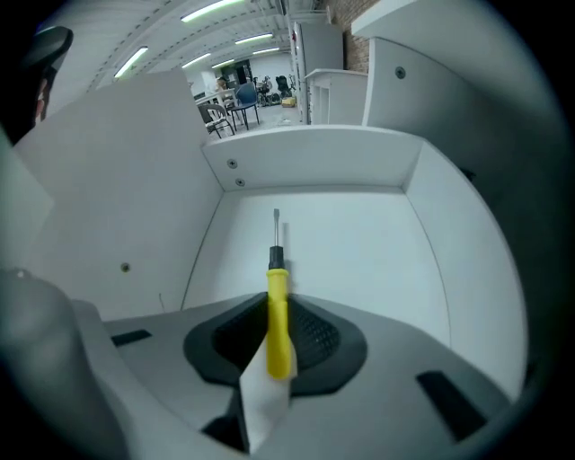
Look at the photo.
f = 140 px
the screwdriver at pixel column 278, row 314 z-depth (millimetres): 102
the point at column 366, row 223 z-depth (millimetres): 150
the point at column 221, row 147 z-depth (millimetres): 149
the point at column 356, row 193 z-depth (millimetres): 172
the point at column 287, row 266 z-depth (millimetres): 141
